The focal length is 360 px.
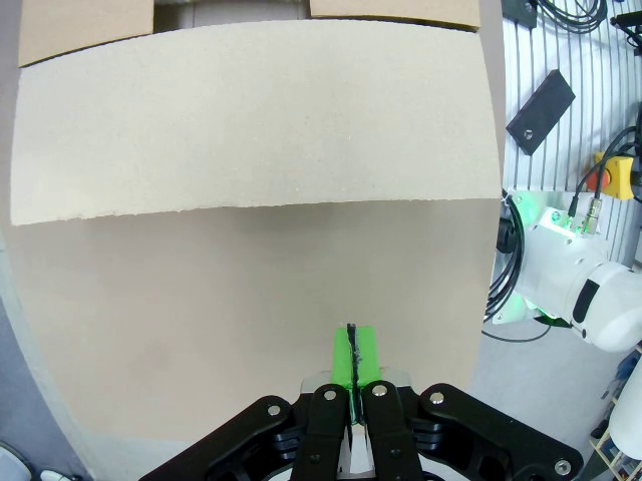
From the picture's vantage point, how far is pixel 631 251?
58.3 centimetres

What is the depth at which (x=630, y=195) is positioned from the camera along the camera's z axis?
1.505ft

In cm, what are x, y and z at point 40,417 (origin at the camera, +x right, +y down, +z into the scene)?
(-167.1, 103.4, 153.1)

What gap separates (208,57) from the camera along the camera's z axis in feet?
0.656

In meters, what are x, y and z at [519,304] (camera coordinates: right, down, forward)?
(0.352, 0.104, 0.568)

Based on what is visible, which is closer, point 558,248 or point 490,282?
point 490,282

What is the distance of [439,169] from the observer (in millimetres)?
215

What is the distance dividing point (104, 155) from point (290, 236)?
20.4cm

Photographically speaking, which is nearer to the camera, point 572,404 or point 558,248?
point 558,248

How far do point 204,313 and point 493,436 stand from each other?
1.156 feet

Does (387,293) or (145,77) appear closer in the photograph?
(145,77)

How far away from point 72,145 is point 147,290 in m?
0.211

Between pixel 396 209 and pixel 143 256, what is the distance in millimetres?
271

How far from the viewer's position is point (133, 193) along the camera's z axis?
20.0 centimetres

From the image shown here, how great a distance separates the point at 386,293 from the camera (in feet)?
1.300

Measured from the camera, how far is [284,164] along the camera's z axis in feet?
0.679

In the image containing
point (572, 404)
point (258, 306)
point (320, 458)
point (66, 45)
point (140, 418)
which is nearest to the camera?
point (320, 458)

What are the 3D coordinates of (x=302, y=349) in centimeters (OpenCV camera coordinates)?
(-1.9, 12.1, 41.1)

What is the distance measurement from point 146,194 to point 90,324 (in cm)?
28.1

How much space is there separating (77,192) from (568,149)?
2.213 ft

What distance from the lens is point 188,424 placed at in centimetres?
44.2

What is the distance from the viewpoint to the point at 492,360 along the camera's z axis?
4.195 feet

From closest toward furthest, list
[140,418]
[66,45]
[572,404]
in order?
1. [66,45]
2. [140,418]
3. [572,404]
